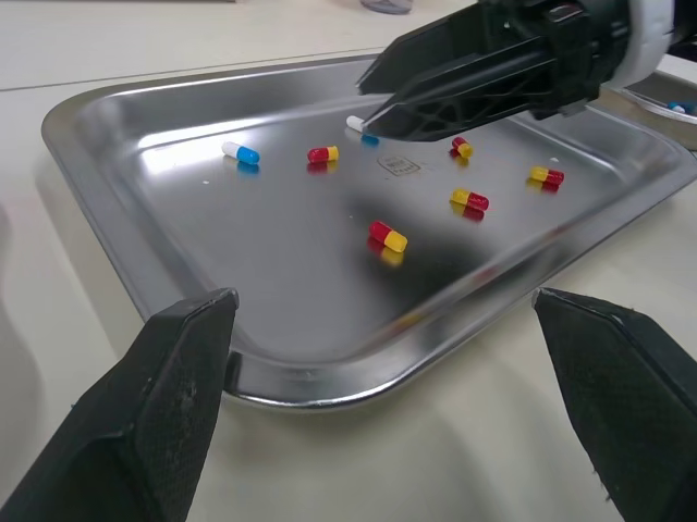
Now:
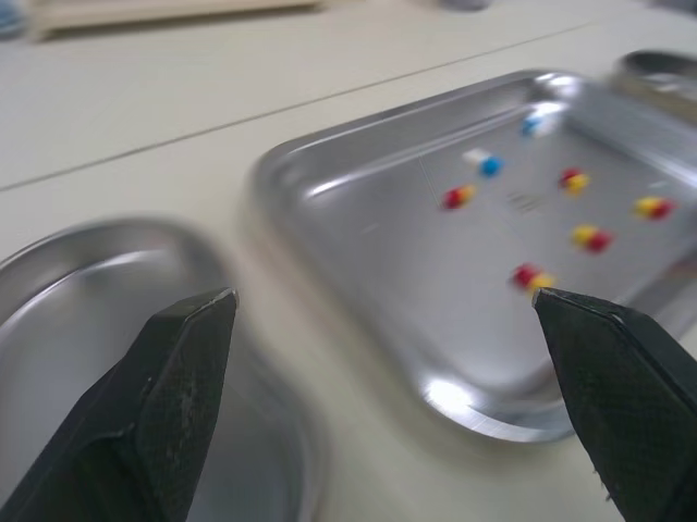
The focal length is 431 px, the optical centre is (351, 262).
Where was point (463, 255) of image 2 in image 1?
[311, 212]
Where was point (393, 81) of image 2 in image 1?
[289, 58]
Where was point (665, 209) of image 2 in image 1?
[558, 179]
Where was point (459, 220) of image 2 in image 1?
[317, 179]
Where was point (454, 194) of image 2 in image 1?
[318, 153]
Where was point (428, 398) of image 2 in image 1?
hidden
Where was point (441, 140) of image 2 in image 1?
[322, 107]
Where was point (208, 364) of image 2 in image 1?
on the gripper
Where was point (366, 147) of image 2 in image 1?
[223, 102]
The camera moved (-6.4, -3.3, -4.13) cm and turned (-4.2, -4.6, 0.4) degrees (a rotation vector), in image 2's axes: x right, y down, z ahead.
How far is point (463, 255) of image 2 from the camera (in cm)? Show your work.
Same point in image 1: (311, 212)
Lens distortion: small
With the camera's turn undone = (311, 212) rotated by (4.2, 4.6, -0.4) degrees = (345, 180)
Disparity in x = 345 − 463 = -118 px
Pixels from centre = 345 − 351 = -6 px
Depth = (focal length × move right − pixels from centre × move ahead) ÷ disparity = (431 × (-6.4) − (-6) × (-4.13)) ÷ (-118) = (-2758.4 − 24.78) ÷ (-118) = -2783.18 ÷ (-118) = 23.6 cm
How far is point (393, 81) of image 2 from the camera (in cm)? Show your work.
Same point in image 1: (289, 58)
Lens distortion: small
With the camera's turn undone = (289, 58) rotated by (4.2, 4.6, -0.4) degrees = (321, 20)
Disparity in x = 321 − 393 = -72 px
Pixels from centre = 321 − 351 = -30 px
Depth = (focal length × move right − pixels from centre × move ahead) ÷ disparity = (431 × (-6.4) − (-30) × (-4.13)) ÷ (-72) = (-2758.4 − 123.9) ÷ (-72) = -2882.3 ÷ (-72) = 40.0 cm
